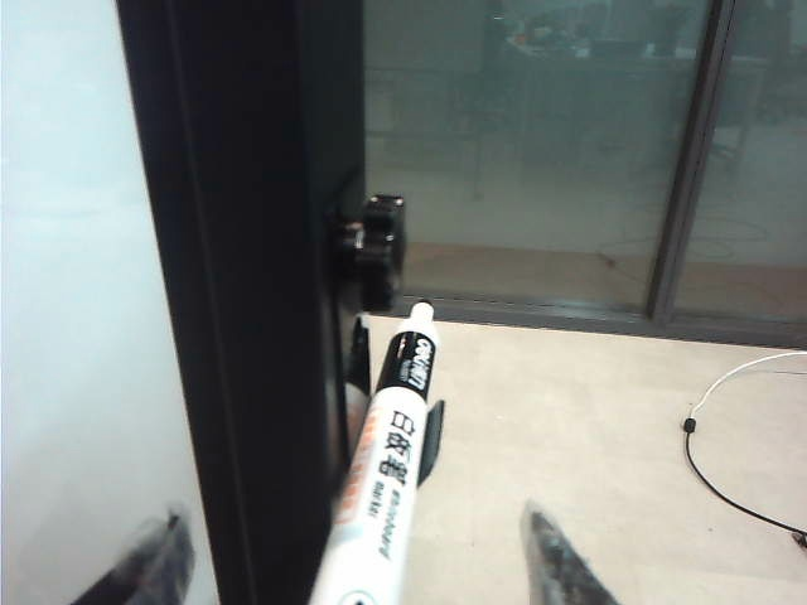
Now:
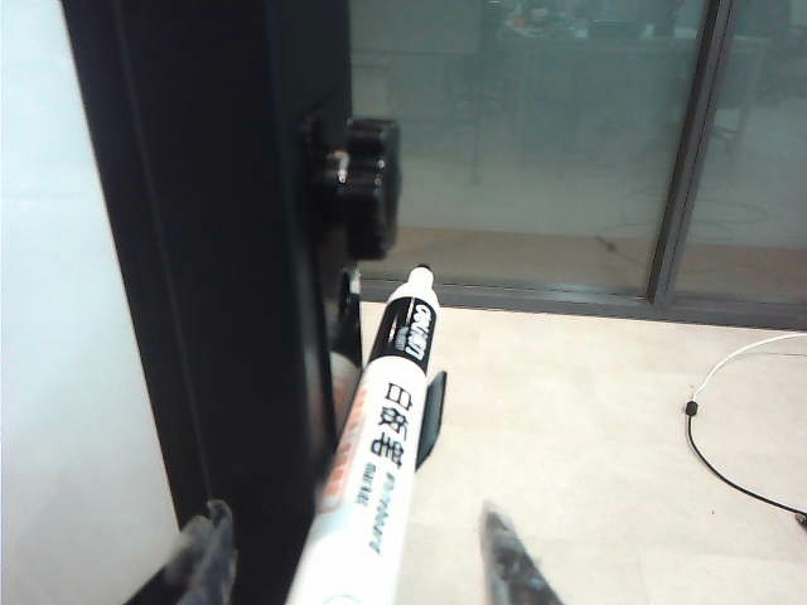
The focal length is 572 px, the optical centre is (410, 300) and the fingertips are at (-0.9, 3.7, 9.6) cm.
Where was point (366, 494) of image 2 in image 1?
[376, 508]
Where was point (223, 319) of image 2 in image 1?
[260, 356]
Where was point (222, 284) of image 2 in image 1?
[260, 328]
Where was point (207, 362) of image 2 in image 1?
[245, 392]
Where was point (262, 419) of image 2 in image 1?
[289, 441]
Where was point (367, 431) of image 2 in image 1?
[376, 454]
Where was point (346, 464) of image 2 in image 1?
[358, 482]
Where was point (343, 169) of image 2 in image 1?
[359, 241]
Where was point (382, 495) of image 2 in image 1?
[389, 509]
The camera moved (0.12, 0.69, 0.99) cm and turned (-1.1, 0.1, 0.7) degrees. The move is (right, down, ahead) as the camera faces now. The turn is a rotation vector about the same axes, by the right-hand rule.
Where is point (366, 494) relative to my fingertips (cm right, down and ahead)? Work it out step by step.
Same point in image 1: (376, 508)
Lens distortion: small
Without the rotation = (376, 508) rotated by (1.1, -0.1, -0.7) degrees = (378, 496)
Disparity in x = 378 - 366 = 12 px
Pixels from centre = 378 - 410 = -32 px
Depth = (focal length × move right - pixels from centre × move ahead) / disparity = (572 × 0.12 - (-32) × 0.99) / 12 = (68.64 - (-31.68)) / 12 = 100.32 / 12 = 8.4 cm
Right of the camera = (x - centre x) × depth / focal length = (366 - 410) × 8.4 / 572 = -0.6 cm
Down from the camera = (y - centre y) × depth / focal length = (494 - 300) × 8.4 / 572 = 2.8 cm
From the fingertips = (right, down, depth) - fingertips = (-0.6, 2.8, 8.4) - (-0.9, 3.7, 9.6) = (0.3, -0.9, -1.2) cm
If I closed now, would that point be between the fingertips? maybe
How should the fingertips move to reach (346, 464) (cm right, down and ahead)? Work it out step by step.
Same point in image 1: (358, 482)
Lens distortion: small
Without the rotation = (358, 482) rotated by (1.1, -0.1, -0.7) degrees = (359, 471)
Disparity in x = 359 - 346 = 13 px
Pixels from centre = 359 - 410 = -51 px
Depth = (focal length × move right - pixels from centre × move ahead) / disparity = (572 × 0.12 - (-51) × 0.99) / 13 = (68.64 - (-50.49)) / 13 = 119.13 / 13 = 9.2 cm
Right of the camera = (x - centre x) × depth / focal length = (346 - 410) × 9.2 / 572 = -1.0 cm
Down from the camera = (y - centre y) × depth / focal length = (464 - 300) × 9.2 / 572 = 2.6 cm
From the fingertips = (right, down, depth) - fingertips = (-1.0, 2.6, 9.2) - (-0.9, 3.7, 9.6) = (-0.1, -1.1, -0.4) cm
If I closed now, would that point be between the fingertips? maybe
